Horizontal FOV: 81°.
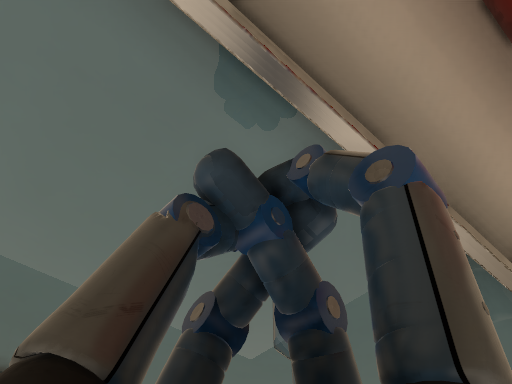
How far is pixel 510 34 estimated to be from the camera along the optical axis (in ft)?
0.503

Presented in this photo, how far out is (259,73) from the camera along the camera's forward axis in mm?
136

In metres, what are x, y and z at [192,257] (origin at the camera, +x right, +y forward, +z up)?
(-0.015, 0.072, -0.016)

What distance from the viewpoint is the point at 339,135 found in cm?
15.3

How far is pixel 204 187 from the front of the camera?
0.092 metres

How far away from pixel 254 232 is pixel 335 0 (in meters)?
0.135

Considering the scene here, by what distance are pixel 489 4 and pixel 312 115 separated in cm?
10.3

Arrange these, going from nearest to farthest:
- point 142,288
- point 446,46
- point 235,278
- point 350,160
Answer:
point 142,288 → point 350,160 → point 235,278 → point 446,46

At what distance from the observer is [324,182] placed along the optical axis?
0.090 meters

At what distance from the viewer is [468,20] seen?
15.9cm

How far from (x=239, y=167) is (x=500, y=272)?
22.2cm

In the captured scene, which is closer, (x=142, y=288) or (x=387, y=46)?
(x=142, y=288)

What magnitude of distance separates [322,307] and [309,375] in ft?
0.062

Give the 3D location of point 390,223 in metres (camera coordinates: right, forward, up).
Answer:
(0.027, 0.061, -0.006)

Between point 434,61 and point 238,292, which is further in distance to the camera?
point 434,61

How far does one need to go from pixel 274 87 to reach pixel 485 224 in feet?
0.713

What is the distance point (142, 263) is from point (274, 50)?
11.8 cm

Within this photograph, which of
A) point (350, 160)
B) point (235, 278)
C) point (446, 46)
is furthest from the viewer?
point (446, 46)

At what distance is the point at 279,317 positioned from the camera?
3.86 inches

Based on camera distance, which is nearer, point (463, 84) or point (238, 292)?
point (238, 292)

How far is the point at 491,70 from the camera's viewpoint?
0.173 meters

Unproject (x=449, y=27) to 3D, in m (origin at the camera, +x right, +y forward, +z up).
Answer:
(0.105, 0.161, 0.089)

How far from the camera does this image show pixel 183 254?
6.9 cm
